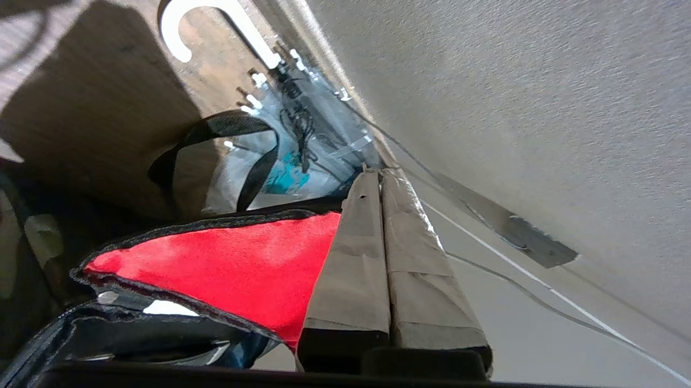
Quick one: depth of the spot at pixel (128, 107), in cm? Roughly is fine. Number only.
34
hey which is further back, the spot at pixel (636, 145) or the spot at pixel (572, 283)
spot at pixel (572, 283)
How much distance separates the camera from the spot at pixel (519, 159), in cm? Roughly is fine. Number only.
31
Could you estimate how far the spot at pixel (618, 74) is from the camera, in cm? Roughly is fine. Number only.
16
